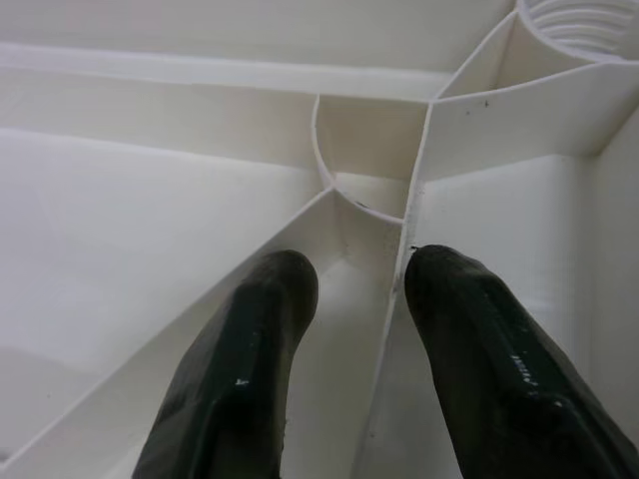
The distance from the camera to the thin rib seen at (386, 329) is ninety-eight millimetres.
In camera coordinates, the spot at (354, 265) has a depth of one hundred twenty-five millimetres.
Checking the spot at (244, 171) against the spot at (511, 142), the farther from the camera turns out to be the spot at (244, 171).
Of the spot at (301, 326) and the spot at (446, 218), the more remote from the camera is the spot at (446, 218).
